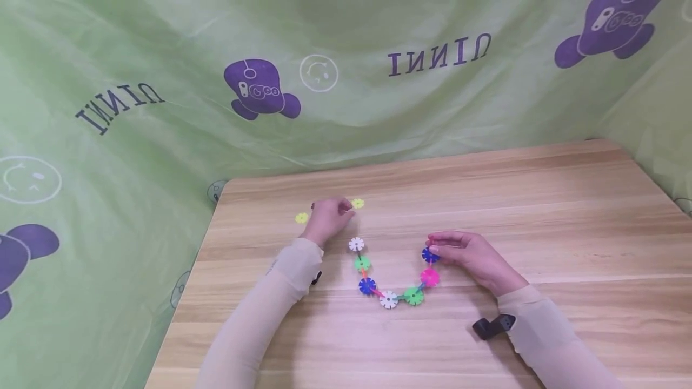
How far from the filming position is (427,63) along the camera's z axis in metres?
0.462

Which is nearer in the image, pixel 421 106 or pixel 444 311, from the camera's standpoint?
pixel 444 311

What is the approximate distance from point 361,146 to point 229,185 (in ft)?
1.322

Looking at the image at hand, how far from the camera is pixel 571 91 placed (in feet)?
1.708

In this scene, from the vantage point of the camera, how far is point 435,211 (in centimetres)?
56.5

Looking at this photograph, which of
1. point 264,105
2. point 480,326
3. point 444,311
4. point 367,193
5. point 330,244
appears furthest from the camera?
point 367,193

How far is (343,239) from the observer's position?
558 millimetres

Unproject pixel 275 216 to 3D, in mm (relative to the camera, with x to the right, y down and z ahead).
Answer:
(-183, 61, 641)

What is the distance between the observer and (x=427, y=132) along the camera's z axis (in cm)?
60.6

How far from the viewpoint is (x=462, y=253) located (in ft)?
1.341

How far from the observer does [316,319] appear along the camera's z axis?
1.539ft

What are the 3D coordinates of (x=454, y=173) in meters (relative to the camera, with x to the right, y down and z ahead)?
(0.267, -0.060, 0.625)

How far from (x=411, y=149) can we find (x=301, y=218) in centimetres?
34.0

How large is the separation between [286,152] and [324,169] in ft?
0.391

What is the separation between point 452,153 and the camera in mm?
655

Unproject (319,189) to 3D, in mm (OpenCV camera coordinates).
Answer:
(-73, -16, 676)

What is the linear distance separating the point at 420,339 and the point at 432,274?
4.64 inches

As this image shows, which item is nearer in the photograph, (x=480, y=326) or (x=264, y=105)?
(x=480, y=326)

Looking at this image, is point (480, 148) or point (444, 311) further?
point (480, 148)

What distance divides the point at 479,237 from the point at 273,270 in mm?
347

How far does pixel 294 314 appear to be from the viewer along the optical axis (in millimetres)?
482

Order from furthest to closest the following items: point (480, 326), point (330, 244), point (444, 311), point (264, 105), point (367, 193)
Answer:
point (367, 193) → point (330, 244) → point (264, 105) → point (444, 311) → point (480, 326)

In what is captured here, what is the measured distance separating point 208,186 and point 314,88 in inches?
17.89
